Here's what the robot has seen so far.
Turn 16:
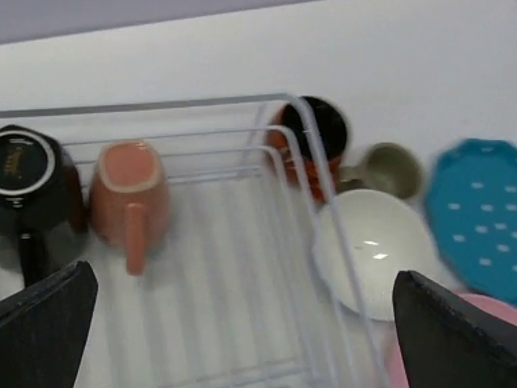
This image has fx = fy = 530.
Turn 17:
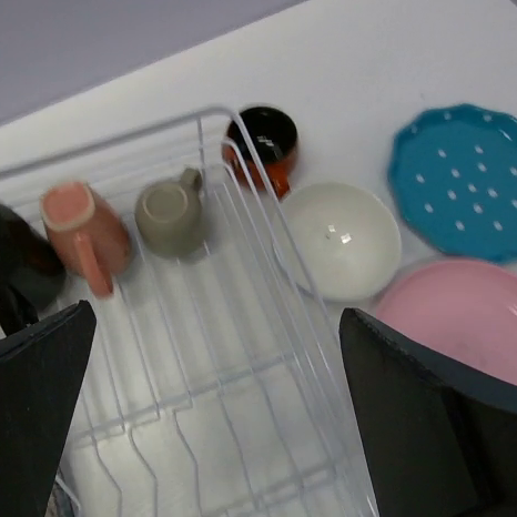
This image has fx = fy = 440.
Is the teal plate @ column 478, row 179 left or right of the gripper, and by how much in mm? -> right: 274
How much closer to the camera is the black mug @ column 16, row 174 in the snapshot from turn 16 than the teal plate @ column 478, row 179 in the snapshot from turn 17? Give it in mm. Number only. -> 145
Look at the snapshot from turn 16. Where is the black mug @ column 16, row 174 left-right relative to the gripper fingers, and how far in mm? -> left: 152
